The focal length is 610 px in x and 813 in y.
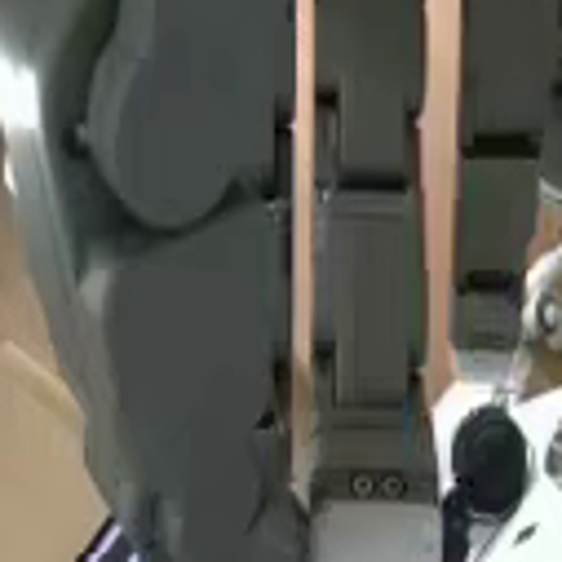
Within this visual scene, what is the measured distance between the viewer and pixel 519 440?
780 millimetres

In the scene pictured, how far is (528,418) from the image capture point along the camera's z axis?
0.92 m

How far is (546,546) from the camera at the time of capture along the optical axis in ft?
2.06

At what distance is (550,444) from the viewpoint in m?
0.64

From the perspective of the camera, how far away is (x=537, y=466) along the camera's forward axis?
781 millimetres

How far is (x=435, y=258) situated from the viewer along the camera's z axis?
8.607 ft

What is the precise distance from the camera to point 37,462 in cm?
242.4

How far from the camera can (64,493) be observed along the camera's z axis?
7.876ft

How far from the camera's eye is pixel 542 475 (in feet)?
2.46
